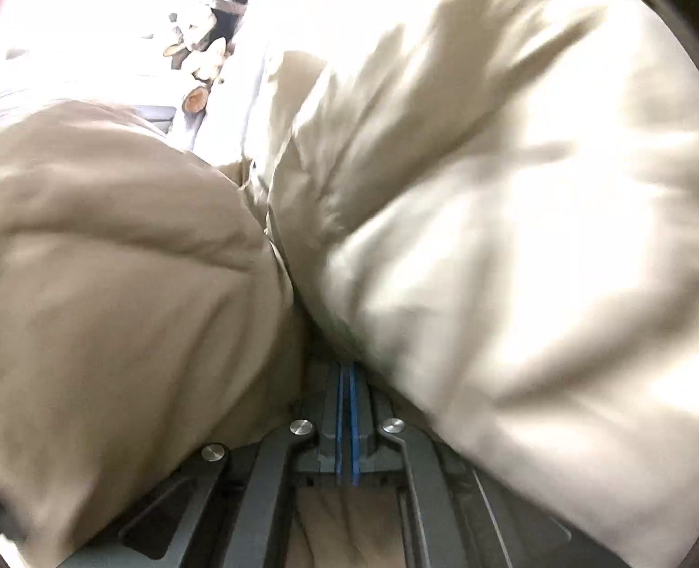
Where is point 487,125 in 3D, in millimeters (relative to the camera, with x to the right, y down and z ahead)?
(36, -41, 59)

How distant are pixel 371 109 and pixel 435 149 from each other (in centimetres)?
2.3

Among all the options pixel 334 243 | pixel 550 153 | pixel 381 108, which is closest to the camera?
pixel 550 153

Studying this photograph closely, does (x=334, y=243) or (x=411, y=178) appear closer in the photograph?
(x=411, y=178)

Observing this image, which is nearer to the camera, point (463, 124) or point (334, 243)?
point (463, 124)

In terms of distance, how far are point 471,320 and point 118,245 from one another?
8.9cm

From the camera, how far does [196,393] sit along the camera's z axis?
64 millimetres

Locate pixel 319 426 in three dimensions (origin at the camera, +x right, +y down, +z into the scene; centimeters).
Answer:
(-0.8, 4.0, 7.2)

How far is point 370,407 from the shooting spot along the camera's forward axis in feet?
0.256

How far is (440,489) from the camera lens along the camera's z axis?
45 millimetres

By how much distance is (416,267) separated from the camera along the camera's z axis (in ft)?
0.238

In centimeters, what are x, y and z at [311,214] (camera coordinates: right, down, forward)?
(-1.4, -2.6, 10.3)

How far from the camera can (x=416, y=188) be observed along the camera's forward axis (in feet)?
0.246

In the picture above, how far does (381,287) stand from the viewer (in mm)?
82

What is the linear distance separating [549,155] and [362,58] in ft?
0.205

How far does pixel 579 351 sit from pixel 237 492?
3.23 inches

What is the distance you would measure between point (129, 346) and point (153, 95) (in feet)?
6.382

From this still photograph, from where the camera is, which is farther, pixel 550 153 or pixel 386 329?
pixel 386 329

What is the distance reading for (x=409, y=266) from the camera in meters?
0.075

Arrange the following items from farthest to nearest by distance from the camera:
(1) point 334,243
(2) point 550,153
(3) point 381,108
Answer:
(1) point 334,243, (3) point 381,108, (2) point 550,153

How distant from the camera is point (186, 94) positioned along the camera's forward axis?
20.68 inches

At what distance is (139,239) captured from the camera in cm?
6.1
